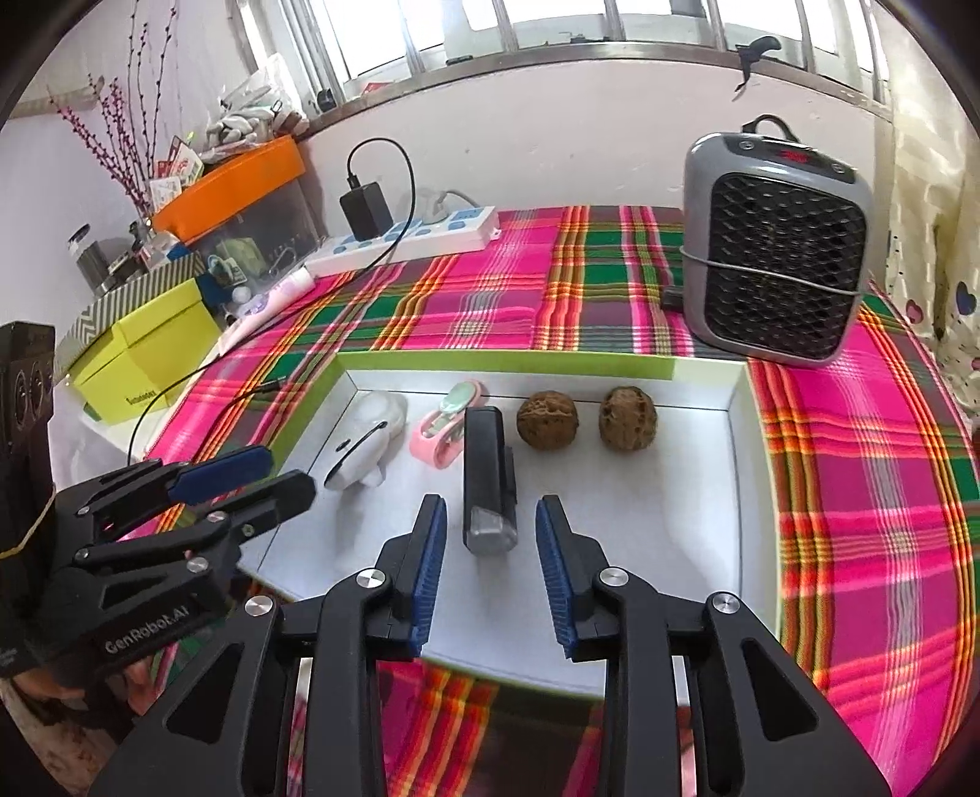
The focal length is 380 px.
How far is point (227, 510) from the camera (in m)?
0.113
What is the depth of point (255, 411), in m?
0.276
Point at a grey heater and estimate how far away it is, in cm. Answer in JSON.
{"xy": [778, 246], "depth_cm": 13.2}
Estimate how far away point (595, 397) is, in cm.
19.4
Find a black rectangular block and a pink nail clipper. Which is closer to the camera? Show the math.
Black rectangular block: at (487, 479), depth ≈ 15.3 cm
Pink nail clipper: at (451, 423), depth ≈ 18.6 cm
Compare the depths: 15.3 < 18.6
Closer to the camera: black rectangular block
